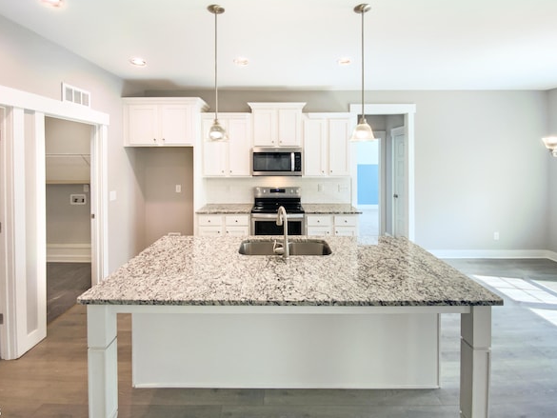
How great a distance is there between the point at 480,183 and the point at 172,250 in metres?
4.80

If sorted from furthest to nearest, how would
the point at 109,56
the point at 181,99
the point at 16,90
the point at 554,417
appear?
the point at 181,99
the point at 109,56
the point at 16,90
the point at 554,417

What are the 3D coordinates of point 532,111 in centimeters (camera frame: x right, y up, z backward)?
(380, 145, -517)

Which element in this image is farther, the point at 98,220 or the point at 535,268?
the point at 535,268

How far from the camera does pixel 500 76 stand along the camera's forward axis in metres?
4.35

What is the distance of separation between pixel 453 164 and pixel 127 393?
5077mm

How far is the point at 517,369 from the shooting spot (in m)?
2.45

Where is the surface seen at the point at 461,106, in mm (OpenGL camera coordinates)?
(2732, 1540, -5148)

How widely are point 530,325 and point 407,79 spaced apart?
3098 millimetres

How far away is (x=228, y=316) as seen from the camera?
212 centimetres

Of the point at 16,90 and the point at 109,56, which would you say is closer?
the point at 16,90

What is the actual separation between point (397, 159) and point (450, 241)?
5.44 ft

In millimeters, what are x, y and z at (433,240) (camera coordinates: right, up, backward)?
(2367, -478, -5269)

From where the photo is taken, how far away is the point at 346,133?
475cm

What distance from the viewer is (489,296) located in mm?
1544

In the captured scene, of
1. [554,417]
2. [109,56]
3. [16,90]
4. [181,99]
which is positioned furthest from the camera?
[181,99]

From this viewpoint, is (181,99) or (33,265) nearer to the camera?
(33,265)

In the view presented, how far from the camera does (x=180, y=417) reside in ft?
6.41

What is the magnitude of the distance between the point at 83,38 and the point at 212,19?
4.06 ft

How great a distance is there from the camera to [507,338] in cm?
289

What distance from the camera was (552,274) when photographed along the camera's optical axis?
4517mm

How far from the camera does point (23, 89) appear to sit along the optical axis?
8.59ft

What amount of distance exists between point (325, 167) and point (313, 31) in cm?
215
